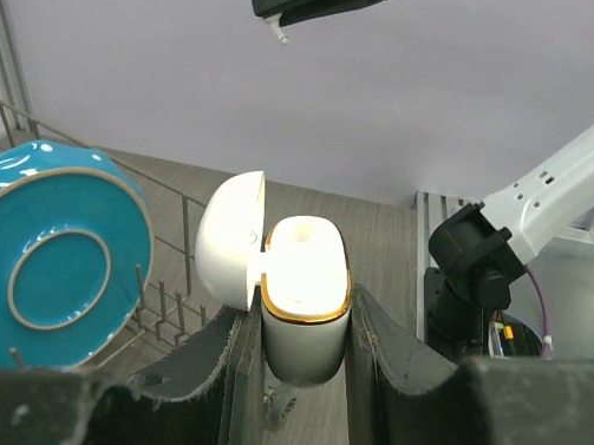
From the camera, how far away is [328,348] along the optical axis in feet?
0.366

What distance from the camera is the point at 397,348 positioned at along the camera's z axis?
8.8 centimetres

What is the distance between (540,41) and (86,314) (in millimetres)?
647

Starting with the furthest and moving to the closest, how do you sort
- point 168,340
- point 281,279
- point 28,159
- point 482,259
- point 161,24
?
1. point 161,24
2. point 168,340
3. point 482,259
4. point 28,159
5. point 281,279

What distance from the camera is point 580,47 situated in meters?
0.616

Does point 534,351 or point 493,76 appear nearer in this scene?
point 534,351

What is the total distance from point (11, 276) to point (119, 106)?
1.856 ft

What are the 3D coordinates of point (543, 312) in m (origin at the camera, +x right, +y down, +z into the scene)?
(0.306, 0.111, 0.557)

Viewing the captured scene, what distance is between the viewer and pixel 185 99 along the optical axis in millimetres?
781

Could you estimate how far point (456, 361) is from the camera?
1.599 feet

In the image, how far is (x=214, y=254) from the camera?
10.4 cm

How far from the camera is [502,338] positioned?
53.2 cm

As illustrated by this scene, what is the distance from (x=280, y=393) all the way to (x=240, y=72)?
0.515 metres

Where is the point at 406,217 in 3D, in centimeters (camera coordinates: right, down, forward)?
(17.3, -0.7, 72.2)

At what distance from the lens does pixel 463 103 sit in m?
0.689

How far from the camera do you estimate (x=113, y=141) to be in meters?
0.854

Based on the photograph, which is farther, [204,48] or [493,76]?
[204,48]

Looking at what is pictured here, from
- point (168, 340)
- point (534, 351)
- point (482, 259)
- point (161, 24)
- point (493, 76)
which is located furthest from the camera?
point (161, 24)

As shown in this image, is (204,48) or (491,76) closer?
(491,76)

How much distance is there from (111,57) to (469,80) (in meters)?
0.566

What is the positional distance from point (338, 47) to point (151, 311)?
0.452 meters

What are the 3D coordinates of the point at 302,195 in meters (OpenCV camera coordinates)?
(0.010, -0.043, 0.744)

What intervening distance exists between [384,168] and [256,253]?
680 millimetres
